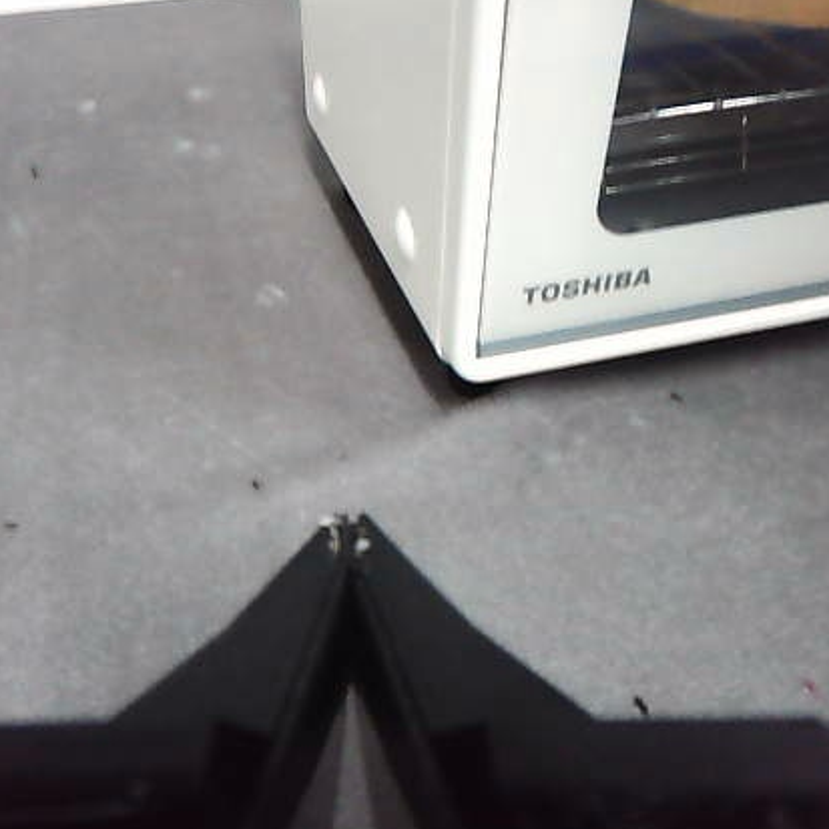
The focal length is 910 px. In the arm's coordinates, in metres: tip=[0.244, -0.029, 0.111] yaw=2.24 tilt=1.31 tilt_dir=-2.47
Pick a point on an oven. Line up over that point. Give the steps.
Oven: at (494, 121)
Spot straight below the gripper: below the picture
Error right in the picture ≈ 0.036 m
Error up in the picture ≈ 0.132 m
Picture right, in the arm's axes = (cos(yaw), sin(yaw)) = (cos(2.24), sin(2.24)) = (-0.620, 0.784)
Picture up, in the arm's axes = (-sin(yaw), cos(yaw)) = (-0.784, -0.620)
Move = error right × picture right + error up × picture up = 0.036 × (-0.620, 0.784) + 0.132 × (-0.784, -0.620) = (-0.126, -0.054) m
Target = tip + move = (0.244, -0.029) + (-0.126, -0.054) = (0.118, -0.083) m
Distance to move = √((-0.126)² + (-0.054)²) = 0.137 m
Lined up to begin with (within 0.02 m)? 0.137 ≥ 0.02, so no
